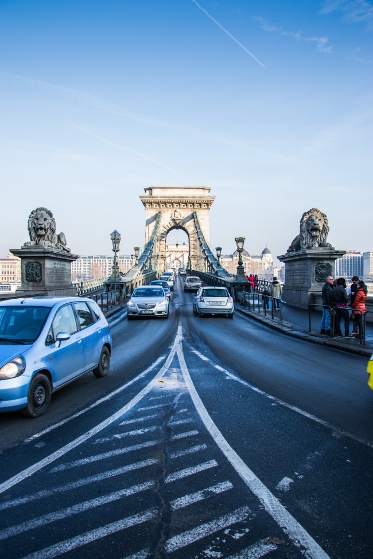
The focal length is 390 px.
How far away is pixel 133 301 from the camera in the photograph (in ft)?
57.8

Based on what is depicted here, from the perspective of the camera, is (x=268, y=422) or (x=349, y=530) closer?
(x=349, y=530)

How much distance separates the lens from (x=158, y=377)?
7.14 m

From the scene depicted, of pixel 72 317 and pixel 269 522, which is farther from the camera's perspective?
pixel 72 317

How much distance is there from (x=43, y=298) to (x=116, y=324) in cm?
957

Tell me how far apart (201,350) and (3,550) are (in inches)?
300

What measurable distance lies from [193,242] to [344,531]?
71.0 m

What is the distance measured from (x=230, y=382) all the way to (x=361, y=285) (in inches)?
252

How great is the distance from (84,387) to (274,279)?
15.3 m

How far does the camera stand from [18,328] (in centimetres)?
577

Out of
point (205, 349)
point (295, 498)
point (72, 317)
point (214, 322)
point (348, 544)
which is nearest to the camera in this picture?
point (348, 544)

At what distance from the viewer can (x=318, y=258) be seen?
1998 cm

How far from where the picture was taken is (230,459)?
12.4 feet

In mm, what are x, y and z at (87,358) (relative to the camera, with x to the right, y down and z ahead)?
(-1674, 1339, 6645)

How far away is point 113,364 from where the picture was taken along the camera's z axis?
335 inches

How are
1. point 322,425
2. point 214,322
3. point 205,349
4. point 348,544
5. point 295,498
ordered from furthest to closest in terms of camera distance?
1. point 214,322
2. point 205,349
3. point 322,425
4. point 295,498
5. point 348,544

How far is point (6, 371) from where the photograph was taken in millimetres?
4715

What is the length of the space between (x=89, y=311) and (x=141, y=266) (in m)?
31.8

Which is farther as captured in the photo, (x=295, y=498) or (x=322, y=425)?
(x=322, y=425)

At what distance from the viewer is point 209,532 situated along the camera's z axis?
269 cm

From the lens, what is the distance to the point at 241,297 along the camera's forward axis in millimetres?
24328

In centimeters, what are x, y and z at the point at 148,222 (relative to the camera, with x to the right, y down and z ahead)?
(-677, -1019, 6975)

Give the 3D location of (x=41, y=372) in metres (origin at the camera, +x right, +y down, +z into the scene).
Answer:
(-1.94, 1.24, 5.23)
